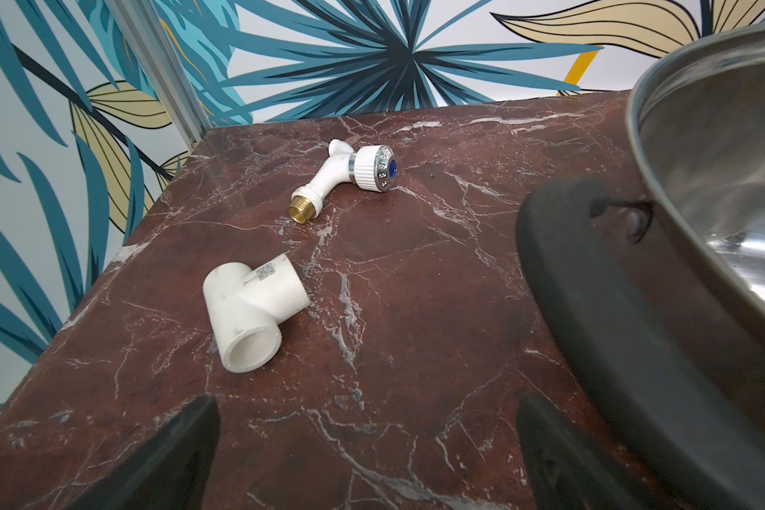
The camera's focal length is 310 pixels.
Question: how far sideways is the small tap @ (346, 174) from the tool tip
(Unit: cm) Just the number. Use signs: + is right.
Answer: -1.9

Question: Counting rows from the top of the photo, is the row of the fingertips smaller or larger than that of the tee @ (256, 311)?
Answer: Larger.

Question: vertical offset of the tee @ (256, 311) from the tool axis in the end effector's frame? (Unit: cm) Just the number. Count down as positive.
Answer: 3.6

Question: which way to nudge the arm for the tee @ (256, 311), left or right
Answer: left

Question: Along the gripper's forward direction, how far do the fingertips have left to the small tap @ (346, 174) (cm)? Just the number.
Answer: 21.6

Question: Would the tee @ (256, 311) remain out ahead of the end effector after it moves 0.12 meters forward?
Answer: No.

